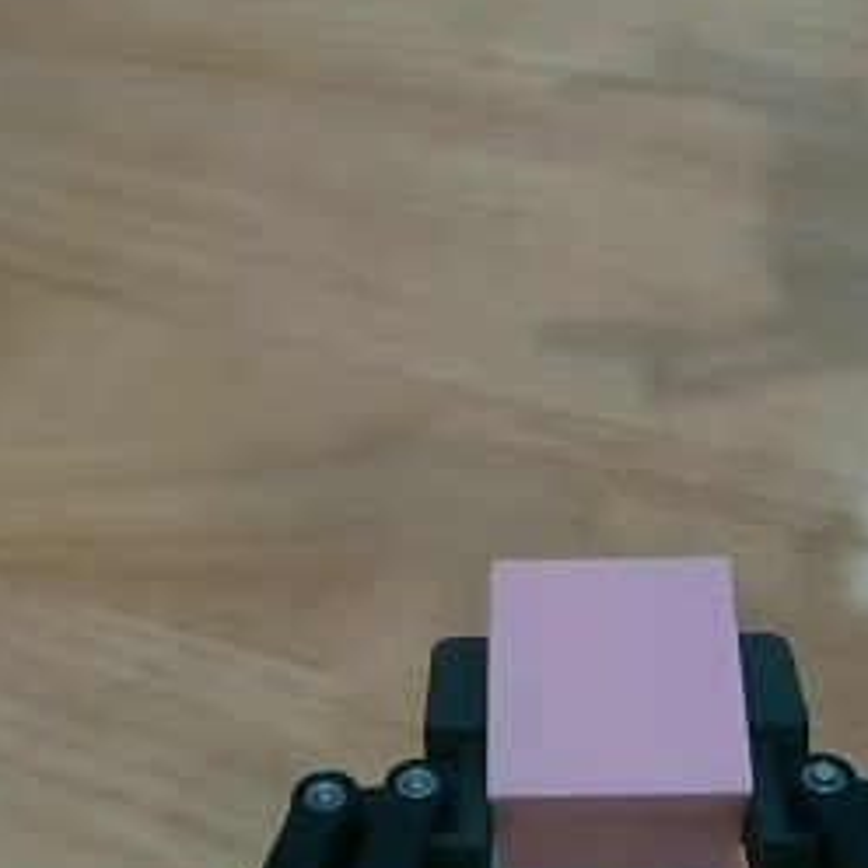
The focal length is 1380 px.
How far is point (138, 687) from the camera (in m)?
0.279
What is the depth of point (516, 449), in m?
0.315
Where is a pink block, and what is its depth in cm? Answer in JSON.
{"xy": [617, 684], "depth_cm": 16.1}
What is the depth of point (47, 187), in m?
0.369
